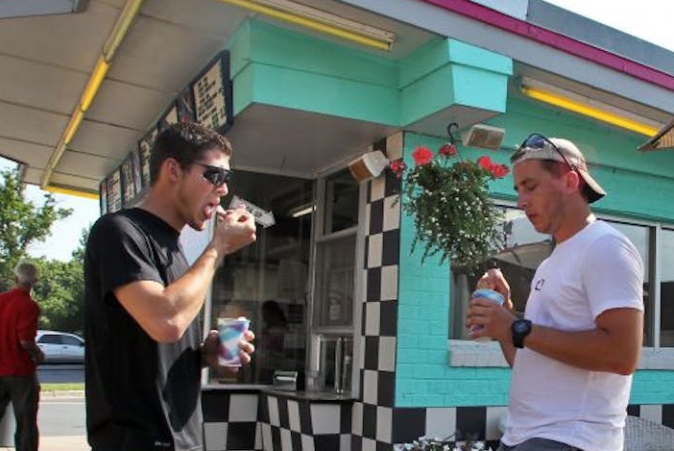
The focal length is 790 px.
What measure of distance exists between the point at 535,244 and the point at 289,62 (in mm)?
1822

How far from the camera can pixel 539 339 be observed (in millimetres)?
1962

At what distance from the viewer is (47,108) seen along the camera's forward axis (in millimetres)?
6100

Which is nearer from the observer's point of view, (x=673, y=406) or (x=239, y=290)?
(x=673, y=406)

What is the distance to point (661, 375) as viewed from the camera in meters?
5.05

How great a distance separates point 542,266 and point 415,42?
220 centimetres

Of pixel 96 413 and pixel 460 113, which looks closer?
pixel 96 413

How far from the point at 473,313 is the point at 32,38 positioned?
11.7 feet

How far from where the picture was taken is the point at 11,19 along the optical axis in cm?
443

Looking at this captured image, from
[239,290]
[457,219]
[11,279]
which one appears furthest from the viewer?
[11,279]

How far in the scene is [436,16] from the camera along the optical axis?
12.8ft

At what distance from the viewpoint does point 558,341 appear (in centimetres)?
193

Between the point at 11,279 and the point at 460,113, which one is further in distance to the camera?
the point at 11,279

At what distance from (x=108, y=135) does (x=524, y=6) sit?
12.7ft

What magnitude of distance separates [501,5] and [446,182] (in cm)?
97

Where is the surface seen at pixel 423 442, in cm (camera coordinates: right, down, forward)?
(43, 109, 386)

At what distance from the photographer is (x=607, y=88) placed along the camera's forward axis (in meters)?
4.38

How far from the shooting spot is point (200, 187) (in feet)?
6.94

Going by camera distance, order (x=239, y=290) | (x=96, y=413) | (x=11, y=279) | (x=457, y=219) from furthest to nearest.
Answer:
(x=11, y=279), (x=239, y=290), (x=457, y=219), (x=96, y=413)

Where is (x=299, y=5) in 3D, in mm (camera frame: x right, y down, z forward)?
(-158, -1027, 3908)

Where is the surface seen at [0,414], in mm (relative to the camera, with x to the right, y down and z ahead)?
(-2582, 1496, 6574)

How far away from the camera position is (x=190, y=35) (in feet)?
14.8

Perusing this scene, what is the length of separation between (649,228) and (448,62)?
223cm
